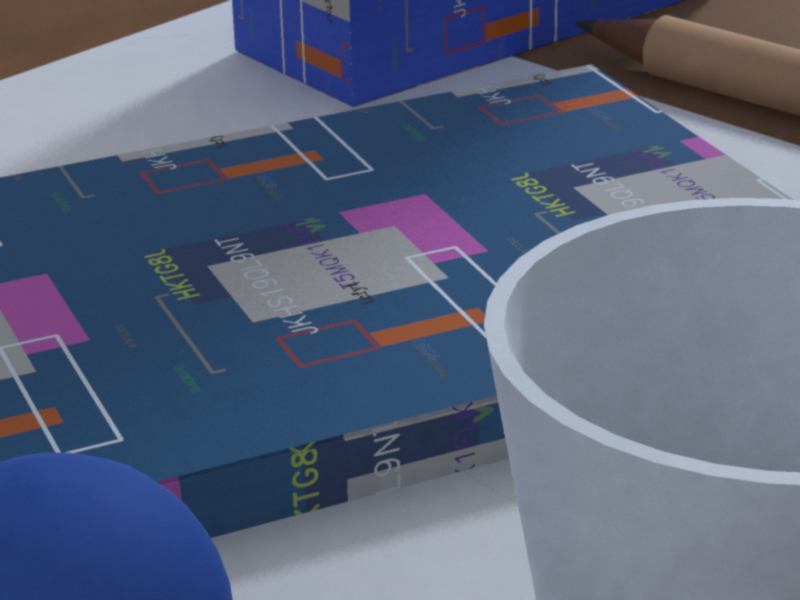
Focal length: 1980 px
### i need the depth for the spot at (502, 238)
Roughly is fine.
18 inches

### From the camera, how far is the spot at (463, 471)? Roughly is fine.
16 inches

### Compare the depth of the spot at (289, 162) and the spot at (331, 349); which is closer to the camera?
The spot at (331, 349)

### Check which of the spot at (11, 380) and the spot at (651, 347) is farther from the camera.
The spot at (11, 380)

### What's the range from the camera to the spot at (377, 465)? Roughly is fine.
16 inches

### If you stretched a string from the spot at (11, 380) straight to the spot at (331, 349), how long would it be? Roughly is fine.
3 inches

